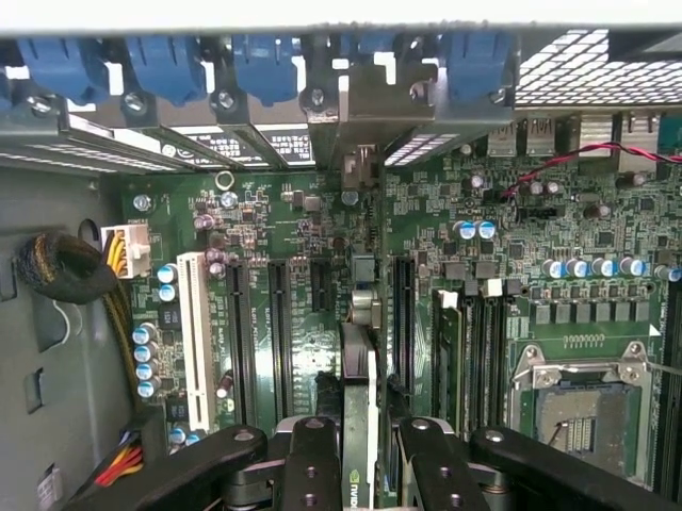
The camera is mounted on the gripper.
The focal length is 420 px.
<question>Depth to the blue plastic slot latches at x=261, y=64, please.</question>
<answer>80 mm.</answer>
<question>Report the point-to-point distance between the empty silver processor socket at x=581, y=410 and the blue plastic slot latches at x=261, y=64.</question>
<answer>232 mm.</answer>
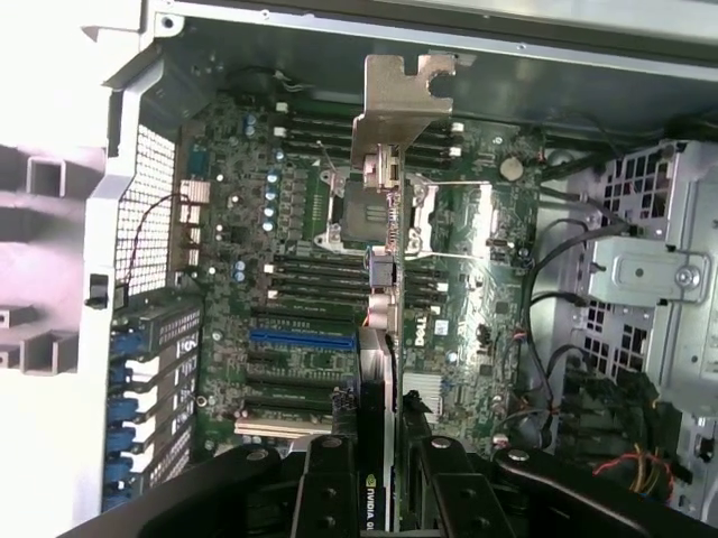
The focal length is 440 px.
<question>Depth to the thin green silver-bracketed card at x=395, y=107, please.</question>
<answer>116 mm.</answer>
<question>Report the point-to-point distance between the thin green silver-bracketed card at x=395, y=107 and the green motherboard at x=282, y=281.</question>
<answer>279 mm.</answer>
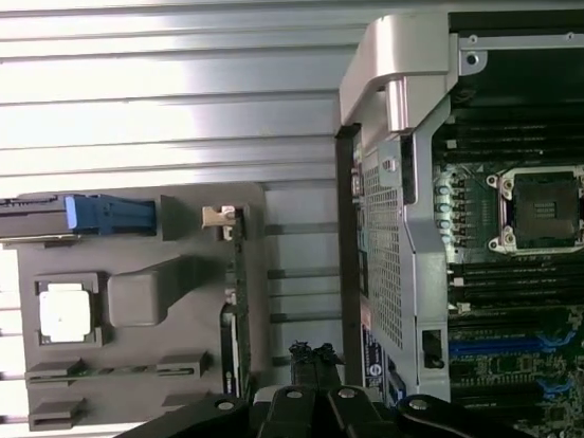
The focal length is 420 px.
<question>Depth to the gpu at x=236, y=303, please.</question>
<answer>291 mm.</answer>
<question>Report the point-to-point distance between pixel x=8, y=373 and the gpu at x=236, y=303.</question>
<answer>247 mm.</answer>
